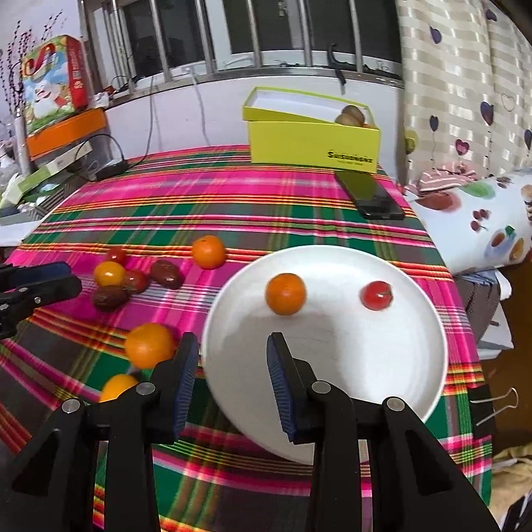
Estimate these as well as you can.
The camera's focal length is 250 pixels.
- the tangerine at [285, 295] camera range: 195 mm
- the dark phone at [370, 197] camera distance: 334 mm
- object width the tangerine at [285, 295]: 34 mm
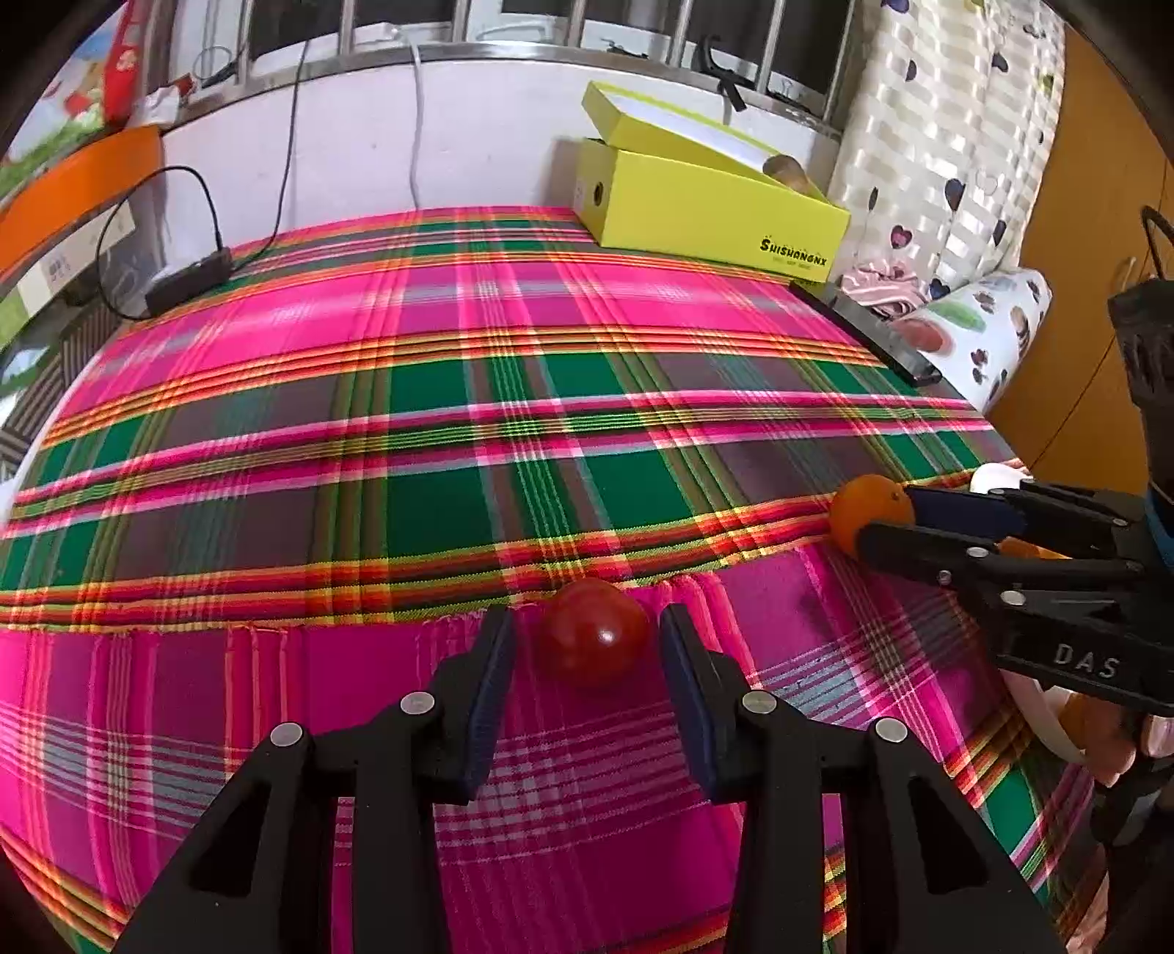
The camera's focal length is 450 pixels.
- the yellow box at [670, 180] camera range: 317 mm
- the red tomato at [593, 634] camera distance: 109 mm
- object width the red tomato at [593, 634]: 27 mm
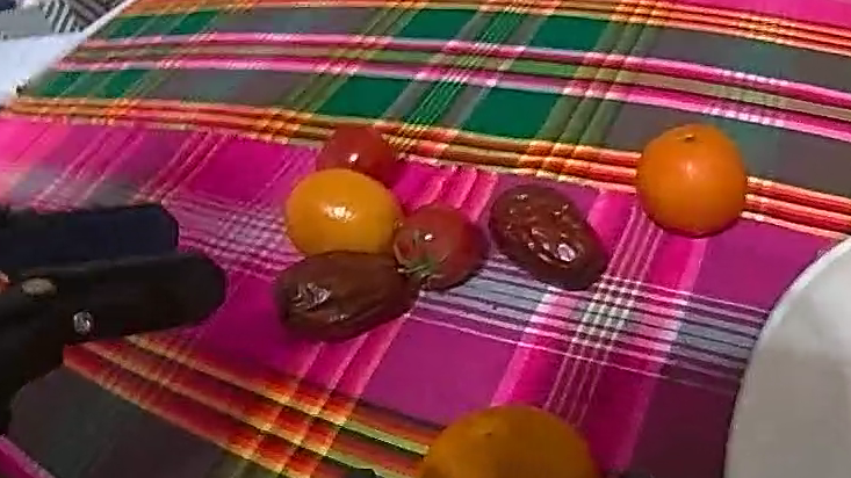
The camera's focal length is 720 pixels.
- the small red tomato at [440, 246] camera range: 213 mm
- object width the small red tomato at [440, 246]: 26 mm
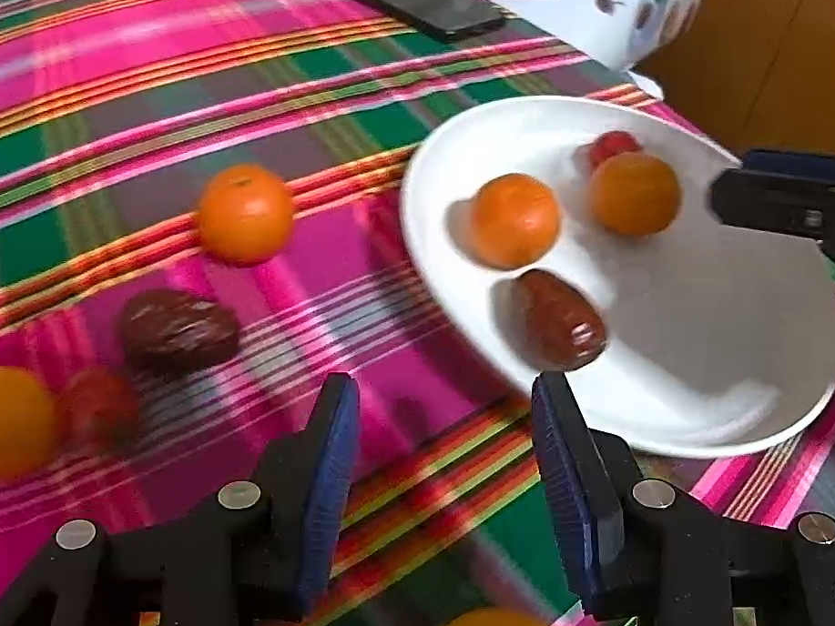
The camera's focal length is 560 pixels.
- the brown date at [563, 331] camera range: 171 mm
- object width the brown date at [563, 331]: 26 mm
